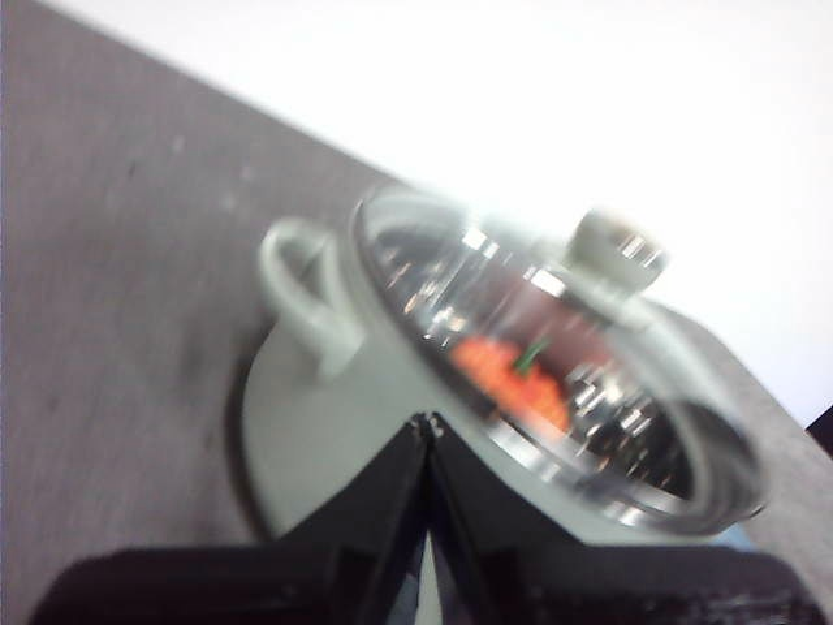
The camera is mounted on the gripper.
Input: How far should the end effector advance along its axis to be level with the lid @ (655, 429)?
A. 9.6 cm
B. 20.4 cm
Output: B
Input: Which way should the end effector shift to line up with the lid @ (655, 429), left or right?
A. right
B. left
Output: A
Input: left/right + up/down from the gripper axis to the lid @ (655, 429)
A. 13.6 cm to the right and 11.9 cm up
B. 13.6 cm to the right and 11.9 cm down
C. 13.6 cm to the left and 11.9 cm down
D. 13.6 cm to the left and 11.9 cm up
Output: B
